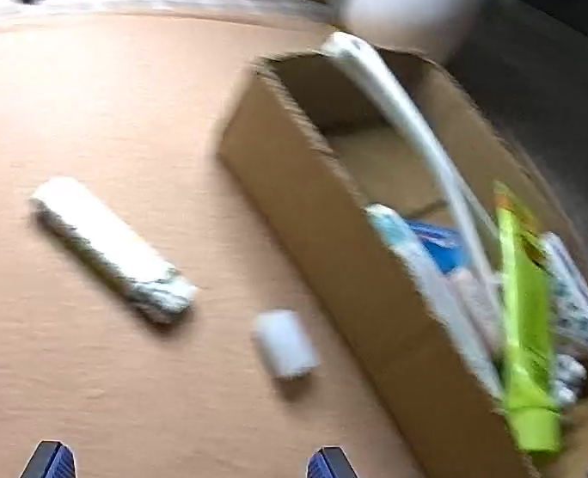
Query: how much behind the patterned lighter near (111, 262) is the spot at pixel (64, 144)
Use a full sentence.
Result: Seen from the camera, the spot at pixel (64, 144) lies further off than the patterned lighter near (111, 262) by about 1.4 inches.
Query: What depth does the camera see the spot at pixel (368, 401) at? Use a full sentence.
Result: The camera is separated from the spot at pixel (368, 401) by 9.8 inches.
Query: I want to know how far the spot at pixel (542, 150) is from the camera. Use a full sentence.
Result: The depth of the spot at pixel (542, 150) is 22.1 inches.
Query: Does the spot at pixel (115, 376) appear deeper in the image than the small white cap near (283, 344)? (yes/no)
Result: No
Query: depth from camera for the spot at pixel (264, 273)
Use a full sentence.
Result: The z-distance from the camera to the spot at pixel (264, 273) is 10.2 inches.
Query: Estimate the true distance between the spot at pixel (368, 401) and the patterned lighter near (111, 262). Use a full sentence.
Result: The distance of the spot at pixel (368, 401) from the patterned lighter near (111, 262) is about 5.4 inches.
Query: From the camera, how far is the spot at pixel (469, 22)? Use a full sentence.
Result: Measured from the camera, the spot at pixel (469, 22) is 16.4 inches away.
